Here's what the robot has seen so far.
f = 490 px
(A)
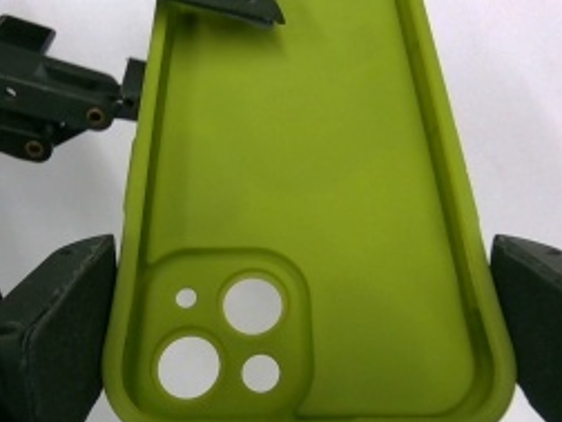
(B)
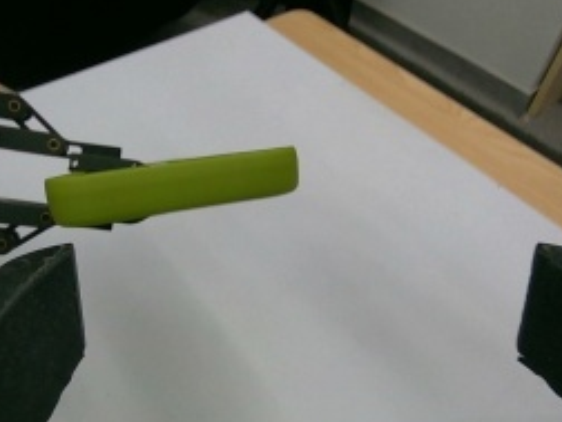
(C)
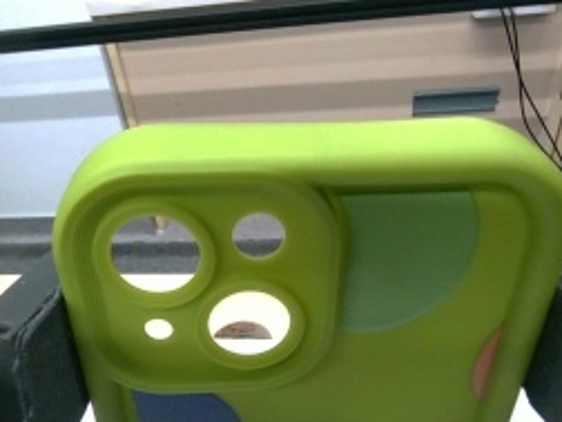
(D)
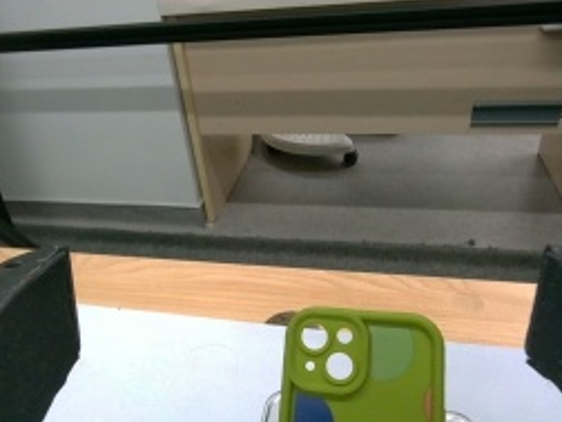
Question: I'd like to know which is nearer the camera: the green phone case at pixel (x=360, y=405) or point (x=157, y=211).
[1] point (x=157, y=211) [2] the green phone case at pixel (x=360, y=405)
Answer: 2

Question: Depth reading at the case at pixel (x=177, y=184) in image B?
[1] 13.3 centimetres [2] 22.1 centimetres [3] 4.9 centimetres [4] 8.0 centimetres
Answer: 1

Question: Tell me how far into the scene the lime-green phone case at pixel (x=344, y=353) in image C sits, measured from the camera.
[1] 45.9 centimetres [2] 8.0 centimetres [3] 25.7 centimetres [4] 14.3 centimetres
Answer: 2

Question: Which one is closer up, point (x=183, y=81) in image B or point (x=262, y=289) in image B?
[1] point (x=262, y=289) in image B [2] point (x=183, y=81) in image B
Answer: 1

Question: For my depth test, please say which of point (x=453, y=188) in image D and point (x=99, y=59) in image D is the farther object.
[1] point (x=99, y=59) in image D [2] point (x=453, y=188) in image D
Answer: 2

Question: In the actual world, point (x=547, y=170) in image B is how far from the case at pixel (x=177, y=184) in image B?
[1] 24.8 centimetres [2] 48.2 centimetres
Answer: 2

